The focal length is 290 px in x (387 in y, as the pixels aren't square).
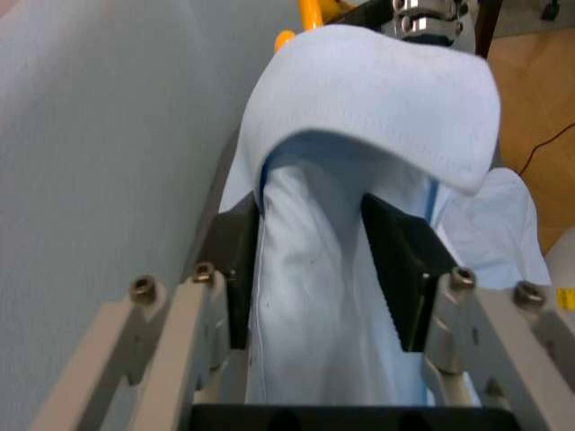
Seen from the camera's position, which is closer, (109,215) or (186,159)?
(109,215)

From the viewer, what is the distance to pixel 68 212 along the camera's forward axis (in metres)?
0.394

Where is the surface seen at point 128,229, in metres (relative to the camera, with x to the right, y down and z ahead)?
(-0.256, 0.015, 0.478)

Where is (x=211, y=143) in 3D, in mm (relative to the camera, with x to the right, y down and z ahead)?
(-176, -135, 710)

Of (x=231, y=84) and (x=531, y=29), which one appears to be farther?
(x=531, y=29)

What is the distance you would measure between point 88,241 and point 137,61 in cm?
25.4

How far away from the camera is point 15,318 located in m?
0.333

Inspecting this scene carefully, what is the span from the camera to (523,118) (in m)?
1.272

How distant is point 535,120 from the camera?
1.253 m

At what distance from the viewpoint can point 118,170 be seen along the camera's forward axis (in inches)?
18.41

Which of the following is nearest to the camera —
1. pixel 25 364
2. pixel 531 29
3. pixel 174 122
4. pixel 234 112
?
pixel 25 364

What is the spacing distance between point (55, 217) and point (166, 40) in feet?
1.132

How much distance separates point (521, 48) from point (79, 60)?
1905 mm

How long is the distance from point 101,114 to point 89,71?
0.158ft

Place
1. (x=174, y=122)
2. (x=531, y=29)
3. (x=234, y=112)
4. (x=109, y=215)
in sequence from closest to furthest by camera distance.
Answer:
(x=109, y=215), (x=174, y=122), (x=234, y=112), (x=531, y=29)

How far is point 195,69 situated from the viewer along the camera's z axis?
663 mm

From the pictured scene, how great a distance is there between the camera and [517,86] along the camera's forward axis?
1.358m

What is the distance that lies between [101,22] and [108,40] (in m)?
0.020

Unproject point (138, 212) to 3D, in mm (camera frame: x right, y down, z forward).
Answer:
(-249, -6, 499)

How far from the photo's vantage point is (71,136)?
1.322 feet

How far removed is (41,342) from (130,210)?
0.603 feet

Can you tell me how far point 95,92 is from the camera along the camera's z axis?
44.0 cm

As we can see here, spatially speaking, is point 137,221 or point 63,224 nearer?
point 63,224
